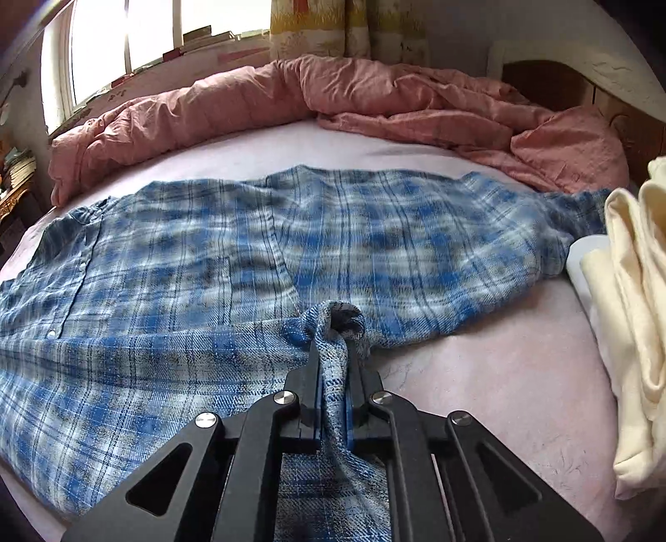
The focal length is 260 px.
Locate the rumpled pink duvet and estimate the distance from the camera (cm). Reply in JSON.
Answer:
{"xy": [333, 100], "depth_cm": 49.4}

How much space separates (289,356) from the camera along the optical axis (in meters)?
0.135

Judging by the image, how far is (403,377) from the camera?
0.130 m

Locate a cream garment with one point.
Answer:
(633, 317)

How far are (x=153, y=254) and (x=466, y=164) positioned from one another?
458mm

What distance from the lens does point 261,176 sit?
32.8 cm

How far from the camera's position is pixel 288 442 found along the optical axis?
6.4 cm

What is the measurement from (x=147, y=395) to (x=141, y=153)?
0.733 m

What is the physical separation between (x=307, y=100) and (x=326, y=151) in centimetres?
28.5

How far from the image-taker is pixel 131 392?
10.9 cm

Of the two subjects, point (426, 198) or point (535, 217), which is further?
point (426, 198)

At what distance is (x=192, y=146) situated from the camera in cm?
55.2

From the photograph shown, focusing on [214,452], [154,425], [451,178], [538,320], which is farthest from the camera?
[451,178]

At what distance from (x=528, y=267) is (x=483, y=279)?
0.041 metres

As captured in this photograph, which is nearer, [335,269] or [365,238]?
[335,269]

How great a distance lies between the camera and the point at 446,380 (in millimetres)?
125

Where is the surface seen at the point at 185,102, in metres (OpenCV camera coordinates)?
(-0.405, -0.492, 0.488)

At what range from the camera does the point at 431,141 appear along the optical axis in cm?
40.0

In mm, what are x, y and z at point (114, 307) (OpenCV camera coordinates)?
(-193, 23, 165)
